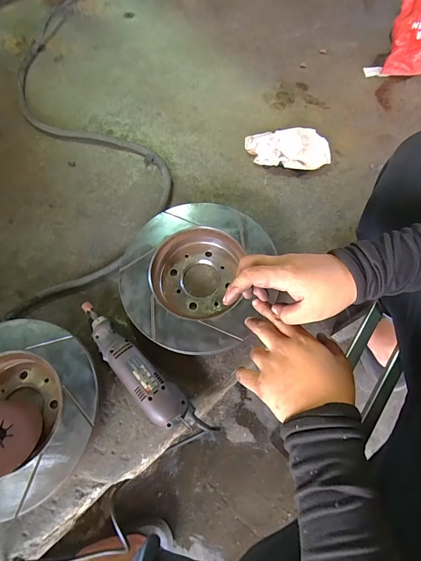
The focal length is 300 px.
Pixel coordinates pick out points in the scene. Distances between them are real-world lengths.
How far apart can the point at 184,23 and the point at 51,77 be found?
365 millimetres

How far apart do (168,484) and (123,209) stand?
0.558 m

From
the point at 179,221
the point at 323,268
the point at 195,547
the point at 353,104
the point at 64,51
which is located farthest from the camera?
the point at 64,51

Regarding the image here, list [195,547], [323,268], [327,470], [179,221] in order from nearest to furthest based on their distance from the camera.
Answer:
1. [327,470]
2. [323,268]
3. [179,221]
4. [195,547]

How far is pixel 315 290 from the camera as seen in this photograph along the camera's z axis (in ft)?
0.939

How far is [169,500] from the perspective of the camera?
1.979 feet

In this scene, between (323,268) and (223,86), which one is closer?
(323,268)

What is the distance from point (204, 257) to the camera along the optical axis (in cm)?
53.6

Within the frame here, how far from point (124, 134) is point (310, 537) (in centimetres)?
72.0

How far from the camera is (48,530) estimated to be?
41.5 cm

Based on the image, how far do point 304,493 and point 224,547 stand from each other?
48.6 cm

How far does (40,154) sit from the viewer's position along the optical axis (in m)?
0.642

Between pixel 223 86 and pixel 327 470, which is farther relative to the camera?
pixel 223 86

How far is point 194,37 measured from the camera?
0.771 meters

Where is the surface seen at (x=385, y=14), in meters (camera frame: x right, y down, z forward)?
(0.396, -0.603, 0.683)

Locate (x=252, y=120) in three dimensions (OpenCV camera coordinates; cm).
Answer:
(9.0, -34.3, 64.7)

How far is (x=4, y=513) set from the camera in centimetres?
37.4

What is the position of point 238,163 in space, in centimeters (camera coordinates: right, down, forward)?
(5.7, -23.9, 61.5)

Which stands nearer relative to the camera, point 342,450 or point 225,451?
point 342,450

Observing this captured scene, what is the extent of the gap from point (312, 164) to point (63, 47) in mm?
688

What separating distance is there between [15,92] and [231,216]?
0.615 m

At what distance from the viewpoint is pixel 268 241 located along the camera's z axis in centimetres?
50.1

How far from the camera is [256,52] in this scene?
0.734 meters
